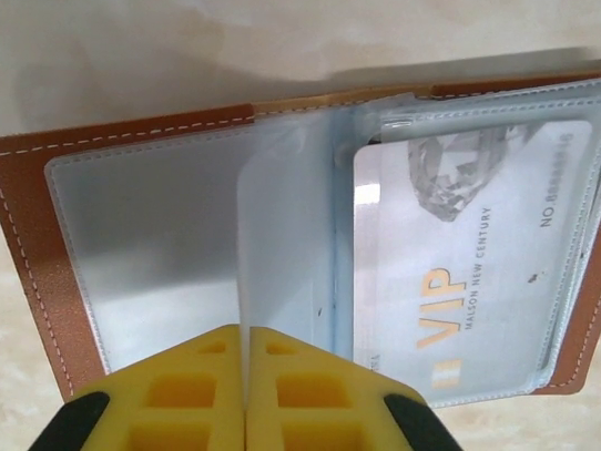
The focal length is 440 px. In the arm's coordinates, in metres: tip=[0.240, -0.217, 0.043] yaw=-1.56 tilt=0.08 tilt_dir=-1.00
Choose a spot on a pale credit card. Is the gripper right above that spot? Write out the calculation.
Pale credit card: pixel (472, 263)
Going straight down, the gripper lands at: (240, 286)
Offset right in the image ≈ 0.059 m
Offset up in the image ≈ 0.008 m
Image right, in the arm's axes = (cos(yaw), sin(yaw)) = (cos(-1.56), sin(-1.56)) = (0.011, -1.000)
Image up, in the arm's axes = (-sin(yaw), cos(yaw)) = (1.000, 0.011)
Move = offset right × image right + offset up × image up = 0.059 × (0.011, -1.000) + 0.008 × (1.000, 0.011) = (0.009, -0.059) m
Target = tip + move = (0.240, -0.217) + (0.009, -0.059) = (0.249, -0.276) m
Distance to move = √(0.009² + (-0.059)²) = 0.060 m
Lined up (within 0.02 m)? 0.060 ≥ 0.02, so no
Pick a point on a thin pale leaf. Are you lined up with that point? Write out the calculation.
Thin pale leaf: pixel (284, 241)
Going straight down, the gripper lands at: (240, 286)
Offset right in the image ≈ 0.011 m
Offset up in the image ≈ 0.013 m
Image right, in the arm's axes = (cos(yaw), sin(yaw)) = (cos(-1.56), sin(-1.56)) = (0.011, -1.000)
Image up, in the arm's axes = (-sin(yaw), cos(yaw)) = (1.000, 0.011)
Move = offset right × image right + offset up × image up = 0.011 × (0.011, -1.000) + 0.013 × (1.000, 0.011) = (0.013, -0.011) m
Target = tip + move = (0.240, -0.217) + (0.013, -0.011) = (0.253, -0.228) m
Distance to move = √(0.013² + (-0.011)²) = 0.017 m
Lined up (within 0.02 m)? 0.017 < 0.02, so yes
